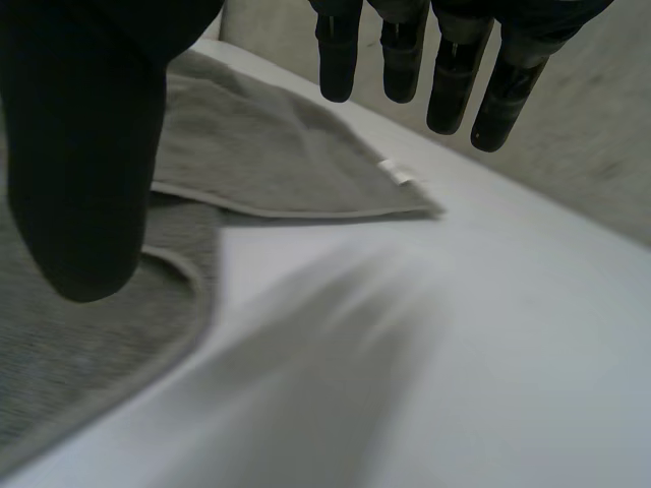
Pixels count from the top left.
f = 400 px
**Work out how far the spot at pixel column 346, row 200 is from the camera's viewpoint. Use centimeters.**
Approximately 36.5 centimeters

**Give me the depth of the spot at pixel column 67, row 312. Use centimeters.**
Approximately 19.3 centimeters

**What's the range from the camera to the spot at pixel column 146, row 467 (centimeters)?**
Approximately 15.3 centimeters

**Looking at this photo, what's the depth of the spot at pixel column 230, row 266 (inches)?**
Approximately 9.9 inches

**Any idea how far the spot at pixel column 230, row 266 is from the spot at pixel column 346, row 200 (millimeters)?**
Approximately 148 millimeters

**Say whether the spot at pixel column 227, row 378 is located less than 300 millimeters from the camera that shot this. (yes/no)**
Yes

